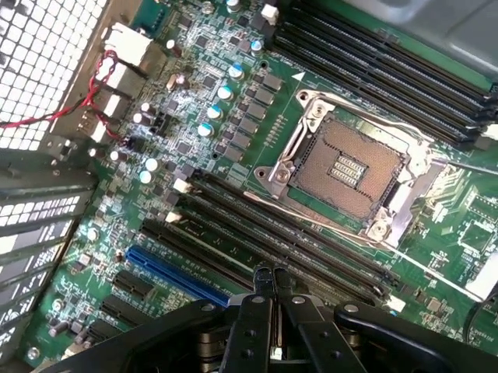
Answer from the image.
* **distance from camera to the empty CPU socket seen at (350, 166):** 19 cm
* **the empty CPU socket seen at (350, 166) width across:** 6 cm
